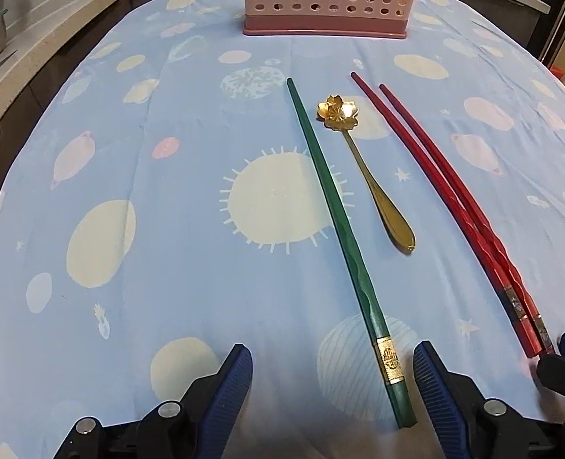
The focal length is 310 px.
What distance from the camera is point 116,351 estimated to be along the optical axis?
0.124m

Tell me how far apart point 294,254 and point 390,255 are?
4.6cm

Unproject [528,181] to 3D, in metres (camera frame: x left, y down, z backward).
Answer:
(-0.173, -0.041, -0.170)

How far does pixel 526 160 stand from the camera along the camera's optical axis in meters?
0.182

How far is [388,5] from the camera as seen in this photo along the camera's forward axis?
0.260 meters

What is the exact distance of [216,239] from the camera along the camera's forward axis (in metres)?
0.152

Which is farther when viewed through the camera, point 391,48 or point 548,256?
point 391,48

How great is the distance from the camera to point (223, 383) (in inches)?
3.52

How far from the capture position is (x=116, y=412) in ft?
0.354

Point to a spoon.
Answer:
(395, 223)

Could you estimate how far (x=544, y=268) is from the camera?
13.4 centimetres

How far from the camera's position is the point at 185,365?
4.72 inches

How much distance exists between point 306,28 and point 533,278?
0.313 metres

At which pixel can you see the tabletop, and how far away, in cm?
(102, 149), 19.9 cm

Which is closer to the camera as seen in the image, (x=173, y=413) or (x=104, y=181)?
(x=173, y=413)

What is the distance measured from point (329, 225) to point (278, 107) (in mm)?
104

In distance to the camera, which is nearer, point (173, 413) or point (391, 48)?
point (173, 413)

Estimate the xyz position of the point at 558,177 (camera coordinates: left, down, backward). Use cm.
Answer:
(-21.6, -5.1, -17.4)

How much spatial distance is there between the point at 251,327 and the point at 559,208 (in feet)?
0.724

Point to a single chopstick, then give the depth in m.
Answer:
(345, 245), 0.147 m
